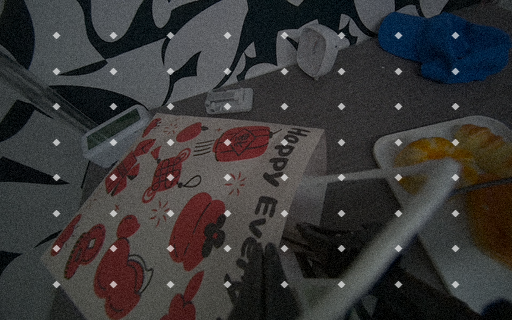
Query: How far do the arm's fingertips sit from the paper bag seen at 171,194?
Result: 11.7 centimeters
